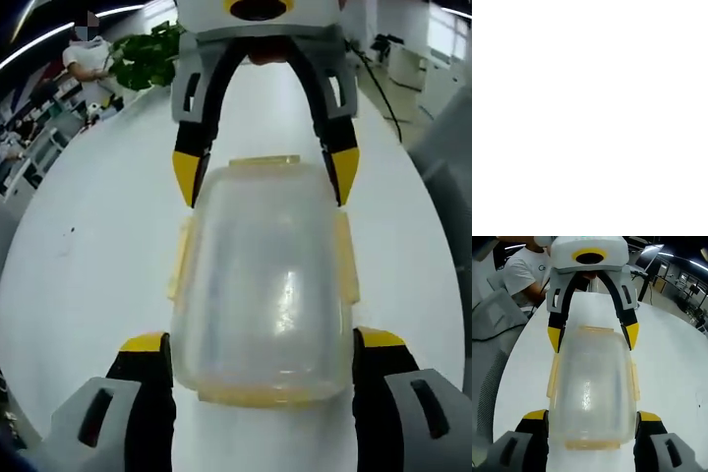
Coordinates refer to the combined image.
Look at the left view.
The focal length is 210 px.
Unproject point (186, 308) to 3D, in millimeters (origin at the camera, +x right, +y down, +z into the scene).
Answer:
(-42, 60, 164)

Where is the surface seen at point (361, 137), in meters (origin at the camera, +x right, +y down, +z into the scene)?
(0.198, -0.163, 0.266)

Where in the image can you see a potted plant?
(142, 54)

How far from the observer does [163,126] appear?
41.0cm

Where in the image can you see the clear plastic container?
[262, 286]

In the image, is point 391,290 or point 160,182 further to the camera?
point 160,182

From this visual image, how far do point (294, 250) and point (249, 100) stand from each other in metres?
0.373

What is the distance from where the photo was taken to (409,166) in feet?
0.723

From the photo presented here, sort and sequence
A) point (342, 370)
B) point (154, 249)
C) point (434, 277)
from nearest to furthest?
point (342, 370) < point (434, 277) < point (154, 249)

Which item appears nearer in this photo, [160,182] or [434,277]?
[434,277]

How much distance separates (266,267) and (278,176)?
0.101m

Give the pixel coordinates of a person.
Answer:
[88, 50]

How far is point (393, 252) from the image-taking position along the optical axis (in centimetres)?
17.2

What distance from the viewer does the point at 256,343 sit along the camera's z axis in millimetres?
144

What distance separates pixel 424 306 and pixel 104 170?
584 millimetres

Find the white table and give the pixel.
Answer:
(88,256)

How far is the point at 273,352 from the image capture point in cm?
13.8

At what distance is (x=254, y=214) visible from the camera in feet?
0.662

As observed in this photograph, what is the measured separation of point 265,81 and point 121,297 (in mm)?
577

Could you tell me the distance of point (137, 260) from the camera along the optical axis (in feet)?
0.784

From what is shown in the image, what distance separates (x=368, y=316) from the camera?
15.1cm
